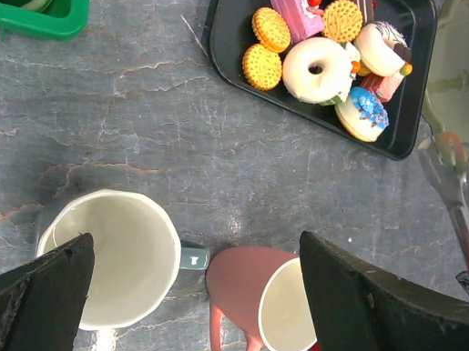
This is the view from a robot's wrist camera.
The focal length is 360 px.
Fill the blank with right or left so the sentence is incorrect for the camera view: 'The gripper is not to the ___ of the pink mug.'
Left
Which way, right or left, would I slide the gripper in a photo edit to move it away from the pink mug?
Left
